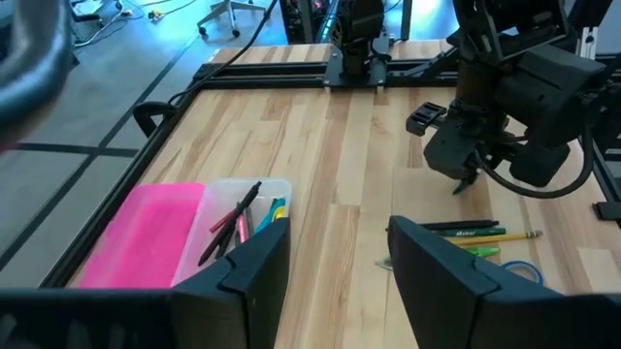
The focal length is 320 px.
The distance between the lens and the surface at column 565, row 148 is 0.34 m.
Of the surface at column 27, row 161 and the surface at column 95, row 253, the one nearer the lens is the surface at column 95, row 253.
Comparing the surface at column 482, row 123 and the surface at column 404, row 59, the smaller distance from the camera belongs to the surface at column 482, row 123.
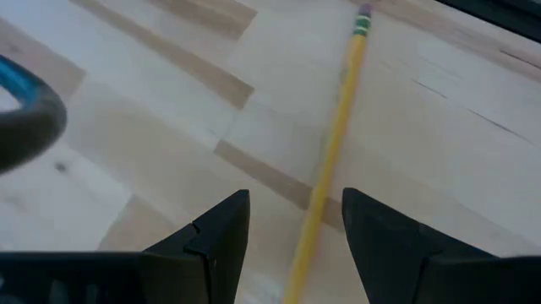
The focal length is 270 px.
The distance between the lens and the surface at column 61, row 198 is 0.16 m.
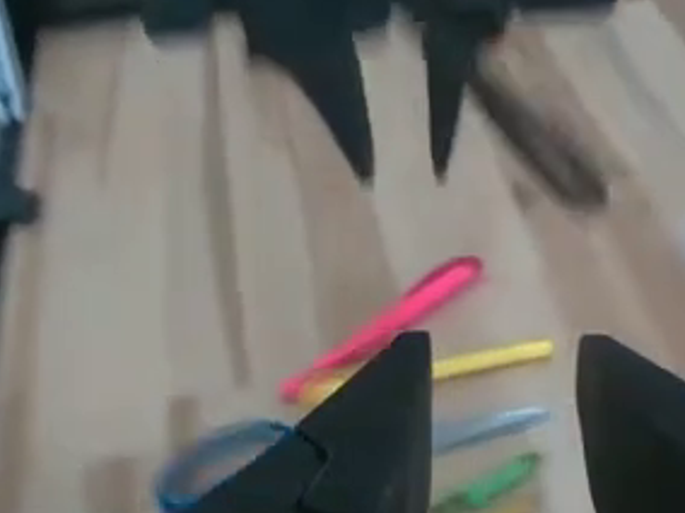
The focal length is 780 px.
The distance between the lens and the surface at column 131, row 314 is 0.48 m.
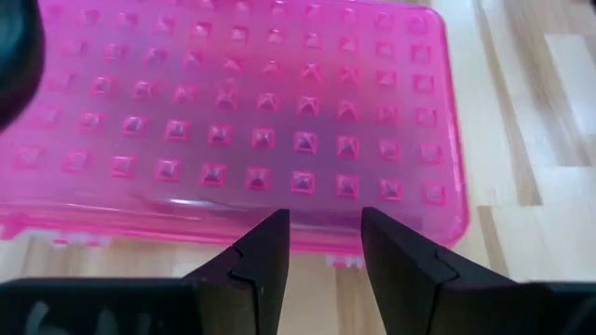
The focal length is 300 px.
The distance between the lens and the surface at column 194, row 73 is 0.13 m.
